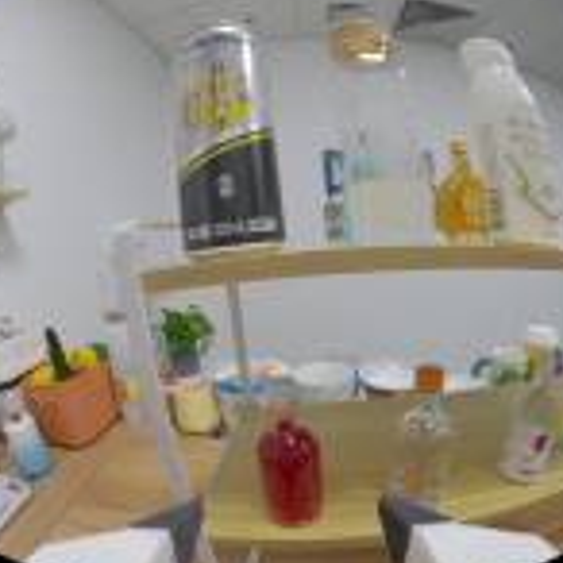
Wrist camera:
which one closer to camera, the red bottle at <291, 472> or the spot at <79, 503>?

the red bottle at <291, 472>

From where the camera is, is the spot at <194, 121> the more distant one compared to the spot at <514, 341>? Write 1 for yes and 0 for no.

0

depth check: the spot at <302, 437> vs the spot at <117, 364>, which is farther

the spot at <117, 364>

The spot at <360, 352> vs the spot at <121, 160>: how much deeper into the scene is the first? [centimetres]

55.3 cm

